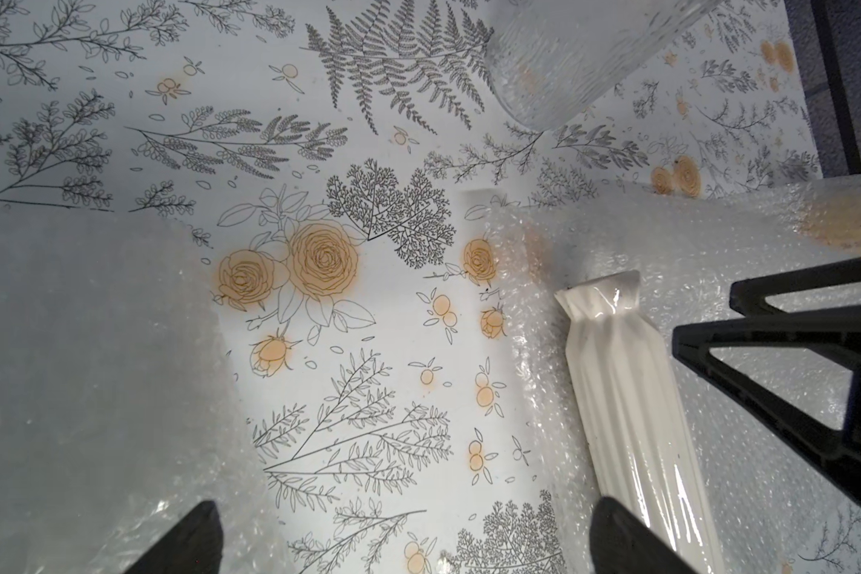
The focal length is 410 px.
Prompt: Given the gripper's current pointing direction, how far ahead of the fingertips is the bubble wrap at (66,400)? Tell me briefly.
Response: About 0.026 m along the axis.

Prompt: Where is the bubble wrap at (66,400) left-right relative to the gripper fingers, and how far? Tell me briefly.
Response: Roughly 0.094 m left.

